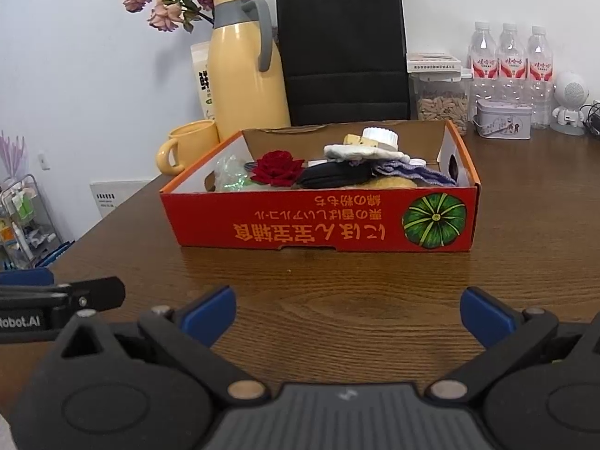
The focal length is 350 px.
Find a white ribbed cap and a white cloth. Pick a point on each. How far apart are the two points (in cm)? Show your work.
White ribbed cap: pixel (380, 135), depth ≈ 34.2 cm
White cloth: pixel (333, 151), depth ≈ 32.7 cm
Gap across the image ≈ 5.0 cm
Depth gap = 34.2 − 32.7 = 1.5 cm
Distance = √(gap across the image² + depth gap²) = √(5.0² + 1.5²) = 5.2 cm
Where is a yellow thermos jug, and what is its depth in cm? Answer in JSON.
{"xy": [246, 74], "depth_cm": 53.9}
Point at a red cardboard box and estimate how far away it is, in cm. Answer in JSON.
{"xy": [423, 219], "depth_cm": 30.8}
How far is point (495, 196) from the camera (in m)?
0.414
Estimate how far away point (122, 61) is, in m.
0.841
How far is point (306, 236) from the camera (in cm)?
33.7
